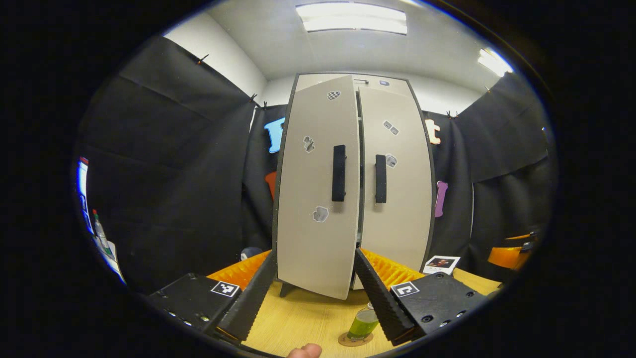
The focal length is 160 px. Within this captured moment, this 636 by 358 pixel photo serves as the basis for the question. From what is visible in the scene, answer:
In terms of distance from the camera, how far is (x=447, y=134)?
92.4 centimetres

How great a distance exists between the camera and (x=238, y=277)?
0.290 ft

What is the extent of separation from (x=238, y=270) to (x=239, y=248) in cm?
123.5

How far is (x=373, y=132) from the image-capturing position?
40.8cm

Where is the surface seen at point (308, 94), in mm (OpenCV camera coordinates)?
(-48, -362, 504)

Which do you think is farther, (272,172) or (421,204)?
(272,172)

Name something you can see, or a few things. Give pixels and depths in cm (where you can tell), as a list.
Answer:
- coaster (354,339)
- table (308,320)
- cabinet (354,189): 36.0 cm

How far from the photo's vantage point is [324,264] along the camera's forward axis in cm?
36.1

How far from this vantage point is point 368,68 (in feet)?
5.585

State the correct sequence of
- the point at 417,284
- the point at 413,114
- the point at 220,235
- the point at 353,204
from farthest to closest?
the point at 220,235 > the point at 413,114 > the point at 353,204 > the point at 417,284

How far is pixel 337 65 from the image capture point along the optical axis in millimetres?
1759

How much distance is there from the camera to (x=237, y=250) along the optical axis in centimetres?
102.9

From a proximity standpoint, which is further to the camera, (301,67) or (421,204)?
(301,67)

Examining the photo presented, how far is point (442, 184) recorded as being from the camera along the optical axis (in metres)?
0.902

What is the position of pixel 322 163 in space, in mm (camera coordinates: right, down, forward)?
(3, -54, 420)

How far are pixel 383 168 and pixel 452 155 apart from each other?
100.7 cm

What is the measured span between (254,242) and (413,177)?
1.216m

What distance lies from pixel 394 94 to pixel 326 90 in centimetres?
24.4
